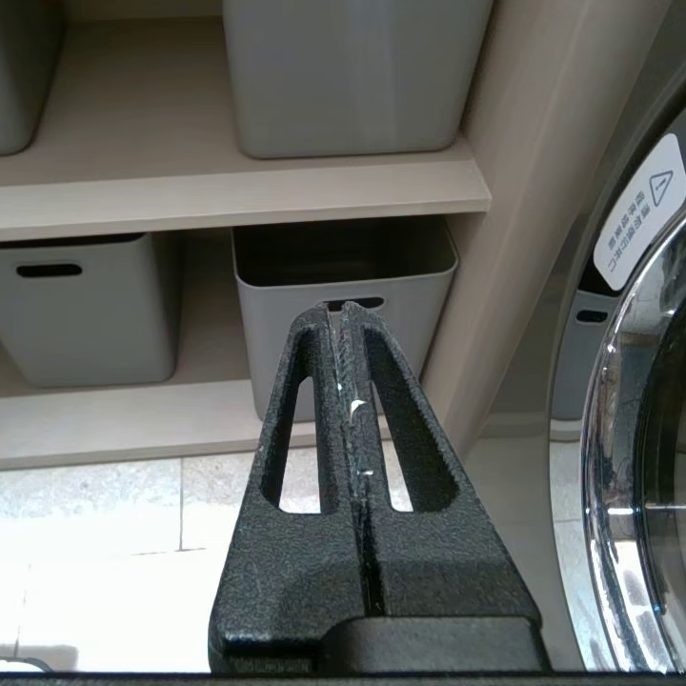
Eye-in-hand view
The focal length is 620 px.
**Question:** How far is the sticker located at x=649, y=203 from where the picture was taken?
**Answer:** 0.343 m

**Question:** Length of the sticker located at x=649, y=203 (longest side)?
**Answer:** 0.081 m

